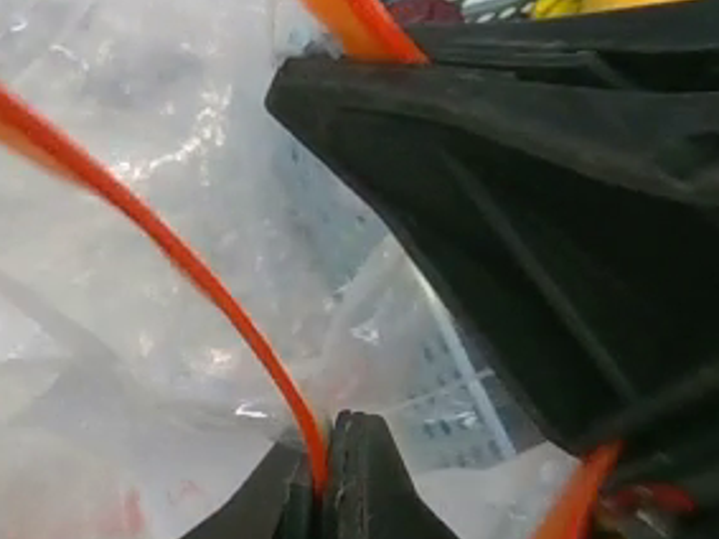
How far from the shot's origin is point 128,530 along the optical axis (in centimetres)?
37.5

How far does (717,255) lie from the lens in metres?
0.127

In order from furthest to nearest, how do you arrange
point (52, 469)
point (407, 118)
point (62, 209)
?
point (62, 209) → point (52, 469) → point (407, 118)

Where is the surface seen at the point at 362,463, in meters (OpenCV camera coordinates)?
(0.000, 0.023, 0.117)

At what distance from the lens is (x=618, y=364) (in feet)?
0.470

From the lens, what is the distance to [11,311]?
0.389 meters

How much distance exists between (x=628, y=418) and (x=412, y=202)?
48 mm

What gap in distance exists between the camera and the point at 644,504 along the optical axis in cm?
14.8

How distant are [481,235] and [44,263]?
28.4 cm

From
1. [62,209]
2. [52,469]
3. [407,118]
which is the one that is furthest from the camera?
[62,209]

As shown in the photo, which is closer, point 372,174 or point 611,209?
point 611,209

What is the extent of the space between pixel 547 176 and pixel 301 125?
0.045 metres

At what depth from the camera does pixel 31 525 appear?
14.37 inches

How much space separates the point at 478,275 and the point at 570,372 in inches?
0.85

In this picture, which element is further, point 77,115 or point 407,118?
point 77,115

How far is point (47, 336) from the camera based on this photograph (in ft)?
1.273

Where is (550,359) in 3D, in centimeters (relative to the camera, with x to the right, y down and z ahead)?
(3.1, 1.5, 16.0)

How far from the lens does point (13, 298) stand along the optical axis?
391 millimetres

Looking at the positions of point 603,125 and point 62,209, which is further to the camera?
point 62,209

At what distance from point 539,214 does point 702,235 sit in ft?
0.084

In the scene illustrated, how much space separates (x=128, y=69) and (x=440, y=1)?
5.69 inches

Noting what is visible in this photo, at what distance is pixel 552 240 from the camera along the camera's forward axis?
14.5 cm

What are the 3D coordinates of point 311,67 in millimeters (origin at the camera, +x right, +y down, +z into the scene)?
(-8, -32, 158)
